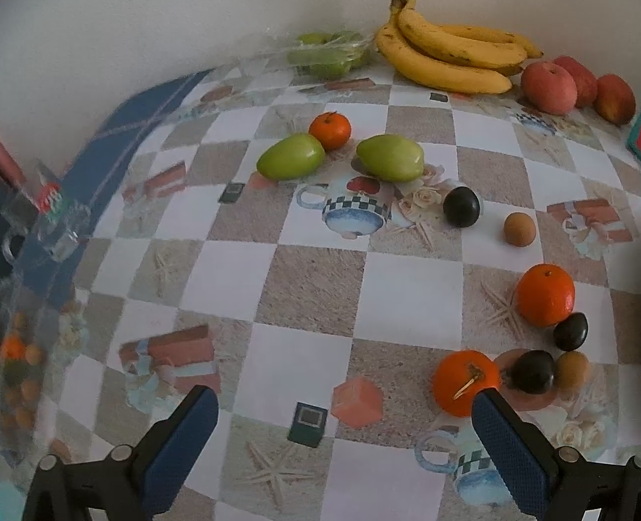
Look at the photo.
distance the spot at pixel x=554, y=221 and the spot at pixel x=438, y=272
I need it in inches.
~4.7in

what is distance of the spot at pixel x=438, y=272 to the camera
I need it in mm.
~196mm

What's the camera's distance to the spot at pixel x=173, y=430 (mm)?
~72mm

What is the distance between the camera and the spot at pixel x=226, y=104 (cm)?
~35.8cm

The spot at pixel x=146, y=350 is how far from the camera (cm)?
~20.6cm

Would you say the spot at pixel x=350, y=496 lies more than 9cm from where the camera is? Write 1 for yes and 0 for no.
1

